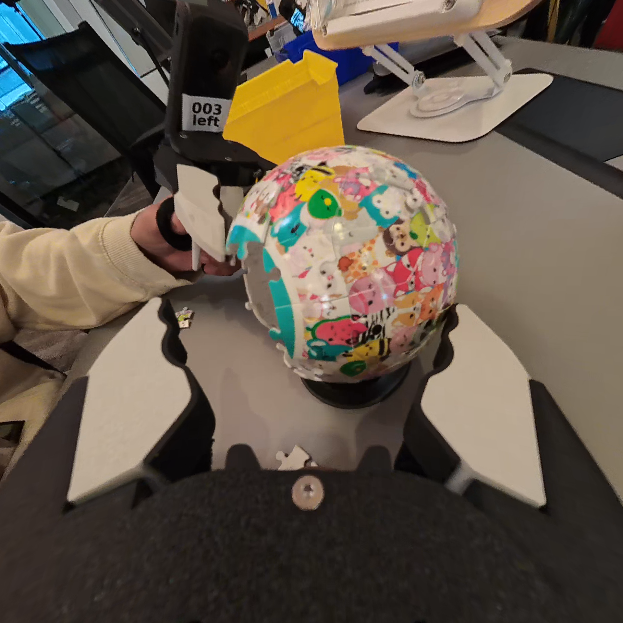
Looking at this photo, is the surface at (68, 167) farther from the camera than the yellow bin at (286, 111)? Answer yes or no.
yes

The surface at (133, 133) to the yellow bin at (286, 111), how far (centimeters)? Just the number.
106.7

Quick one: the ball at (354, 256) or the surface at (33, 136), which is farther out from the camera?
surface at (33, 136)

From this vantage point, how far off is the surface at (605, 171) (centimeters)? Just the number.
23.0

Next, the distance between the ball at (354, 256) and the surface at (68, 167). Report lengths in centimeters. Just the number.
480.3

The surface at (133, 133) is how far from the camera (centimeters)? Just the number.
105.6

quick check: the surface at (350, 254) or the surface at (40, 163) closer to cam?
surface at (350, 254)

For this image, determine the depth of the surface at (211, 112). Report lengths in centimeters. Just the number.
21.8

